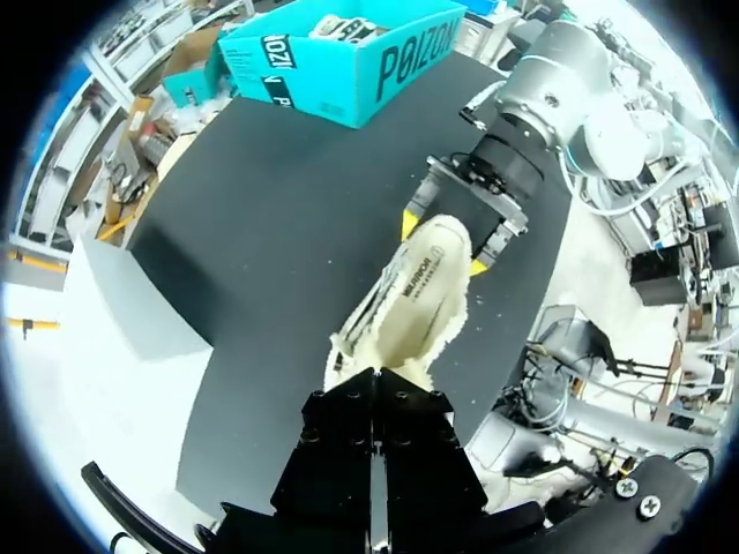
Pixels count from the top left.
What distance is the point at column 275, row 302 from the camera at?
(A) 1277 mm (B) 133 mm (C) 600 mm (D) 282 mm
Answer:
D
So which is further, the point at column 262, row 327 or the point at column 522, row 462?
(A) the point at column 262, row 327 (B) the point at column 522, row 462
Answer:
B
Estimate how far from the lens the point at column 322, row 380 is.
(A) 276 mm (B) 1211 mm (C) 740 mm (D) 452 mm
Answer:
A
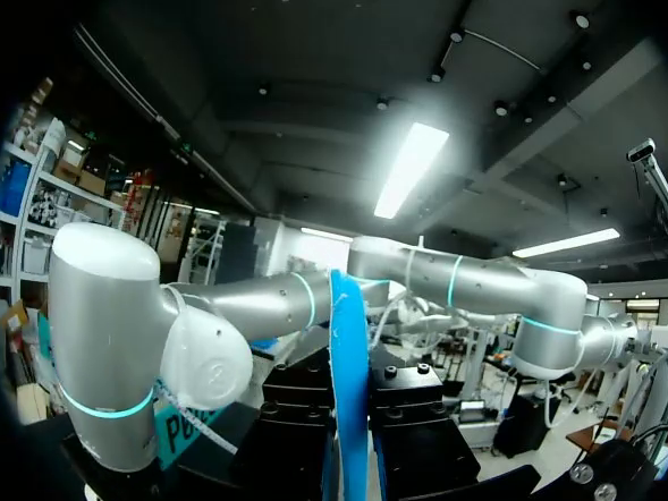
What distance is the point at column 362, row 109 from the camera at?
(A) 3715 mm (B) 2046 mm
Answer:
B
So which is further, the point at column 149, row 205 or the point at column 290, row 128?
(A) the point at column 290, row 128 (B) the point at column 149, row 205
Answer:
B
Estimate how far from the lens the point at column 414, row 147 is.
(A) 1796 mm (B) 1055 mm
Answer:
A
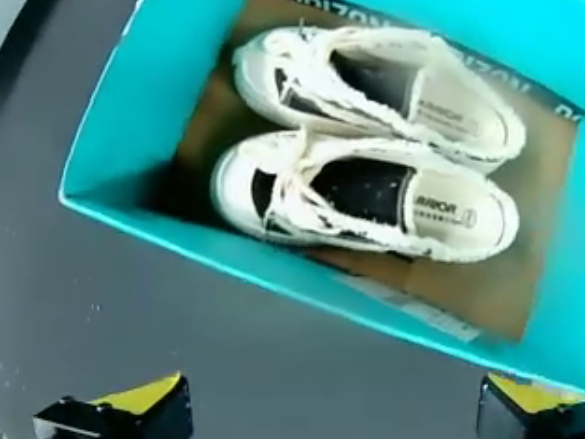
What distance is the point at column 178, row 83 from the camera at?
(A) 1215 mm (B) 785 mm (C) 508 mm (D) 328 mm
Answer:
D
So which is further, the point at column 251, row 264 or the point at column 569, row 155?
(A) the point at column 251, row 264 (B) the point at column 569, row 155
Answer:
B
Estimate how far from the lens the point at column 49, row 342 is.
(A) 384 mm (B) 574 mm
Answer:
A
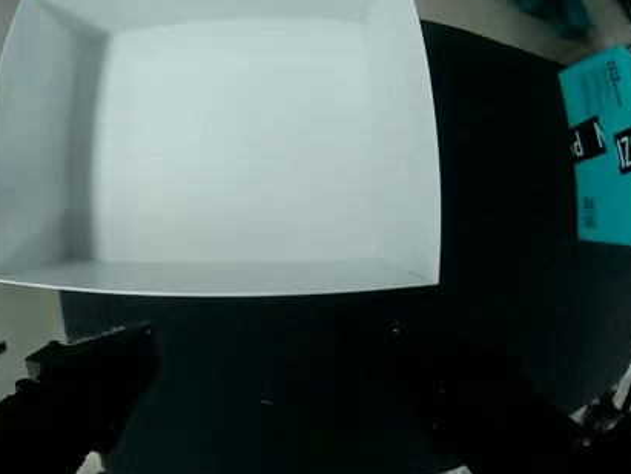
What distance is the point at column 429, row 126 from the camera at?
(A) 115 mm (B) 419 mm (C) 219 mm
Answer:
C
So which is further, the point at column 338, row 283 or the point at column 330, row 71?
(A) the point at column 330, row 71 (B) the point at column 338, row 283
Answer:
A
Estimate how far from the lens the point at column 220, row 279 is.
(A) 252 mm (B) 129 mm
Answer:
A
